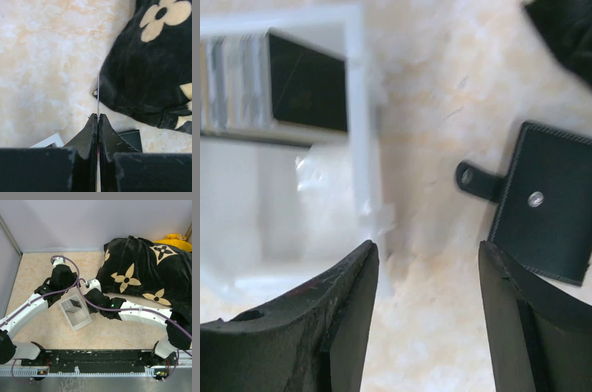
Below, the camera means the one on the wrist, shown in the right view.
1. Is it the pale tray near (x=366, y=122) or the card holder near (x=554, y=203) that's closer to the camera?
the pale tray
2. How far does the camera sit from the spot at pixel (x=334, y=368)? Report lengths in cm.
roughly 8.3 cm
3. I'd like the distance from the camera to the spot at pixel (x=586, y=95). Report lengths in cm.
roughly 25.3 cm
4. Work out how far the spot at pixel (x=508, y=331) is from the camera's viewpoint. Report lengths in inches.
roughly 3.5 in
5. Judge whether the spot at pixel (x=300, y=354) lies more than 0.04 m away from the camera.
yes
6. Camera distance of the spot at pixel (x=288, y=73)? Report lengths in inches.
roughly 8.5 in
